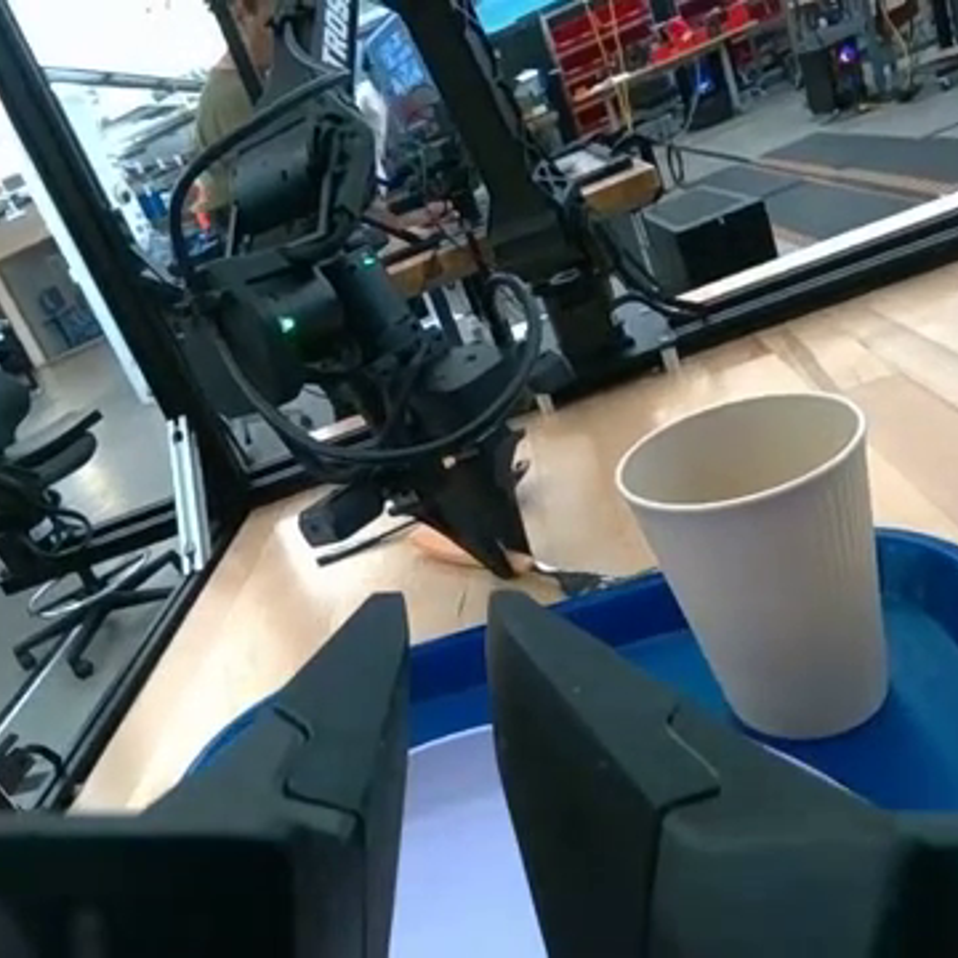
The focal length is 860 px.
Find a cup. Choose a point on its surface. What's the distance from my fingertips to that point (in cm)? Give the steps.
Where the fingertips would meet: at (460, 624), depth ≈ 10.9 cm
Cup: at (733, 506), depth ≈ 26.4 cm
Forward = object depth - fingertip depth = 26.4 - 10.9 = 15.5 cm
Right of the fingertips ≈ 9.9 cm
Down from the fingertips ≈ -0.9 cm
Distance = √(forward² + right² + down²) = √(15.5² + 9.9² + (-0.9)²) = 18.4 cm
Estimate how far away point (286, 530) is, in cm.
72.7
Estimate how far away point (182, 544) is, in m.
0.730
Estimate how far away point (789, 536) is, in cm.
26.7
